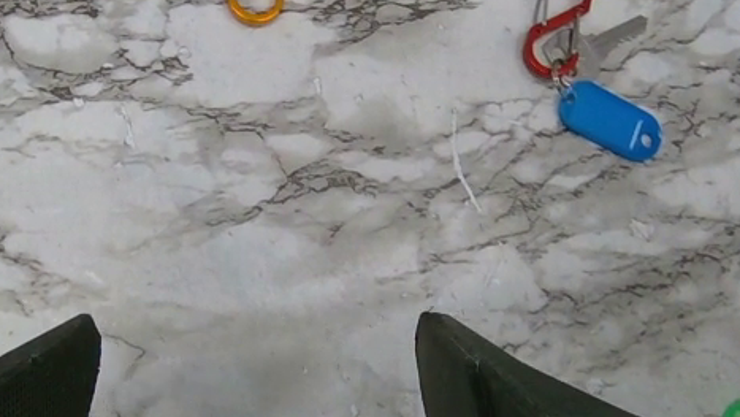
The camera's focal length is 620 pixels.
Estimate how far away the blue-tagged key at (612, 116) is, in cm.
25.5
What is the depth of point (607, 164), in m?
0.258
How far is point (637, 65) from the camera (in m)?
0.267
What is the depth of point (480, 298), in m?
0.242
